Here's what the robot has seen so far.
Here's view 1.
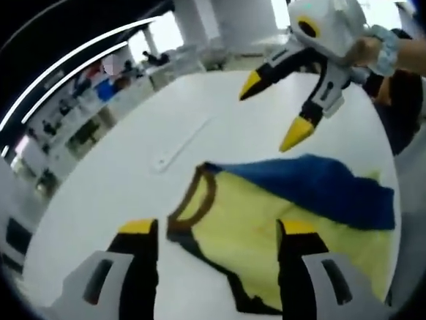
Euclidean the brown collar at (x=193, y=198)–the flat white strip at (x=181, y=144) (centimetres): 19.1
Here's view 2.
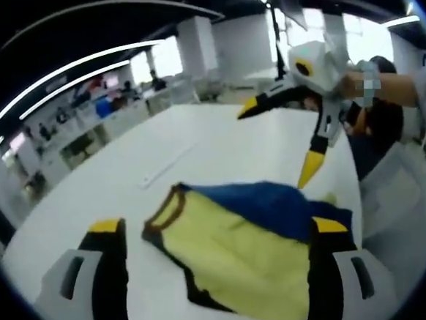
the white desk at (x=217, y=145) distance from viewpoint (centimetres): 56.5
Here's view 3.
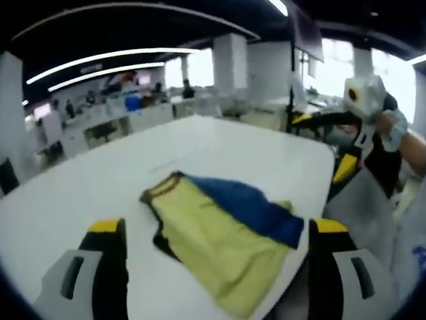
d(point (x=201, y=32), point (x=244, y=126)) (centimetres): 430.6
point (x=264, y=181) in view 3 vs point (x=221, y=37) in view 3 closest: point (x=264, y=181) in view 3
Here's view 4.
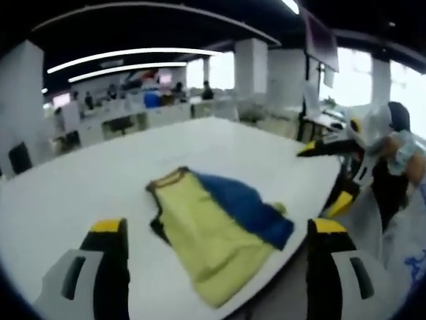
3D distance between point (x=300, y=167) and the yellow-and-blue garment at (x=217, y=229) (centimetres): 45.3
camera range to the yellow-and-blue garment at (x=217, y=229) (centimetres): 34.2
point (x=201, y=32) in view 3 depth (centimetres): 345.4
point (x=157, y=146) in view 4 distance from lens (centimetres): 82.6
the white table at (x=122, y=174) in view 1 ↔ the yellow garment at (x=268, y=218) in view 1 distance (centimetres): 42.2
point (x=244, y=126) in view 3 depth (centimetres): 102.9
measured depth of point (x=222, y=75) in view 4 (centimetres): 490.4
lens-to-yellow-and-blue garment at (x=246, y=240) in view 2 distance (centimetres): 26.0
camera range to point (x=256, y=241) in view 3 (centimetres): 29.1
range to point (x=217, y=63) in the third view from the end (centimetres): 392.9
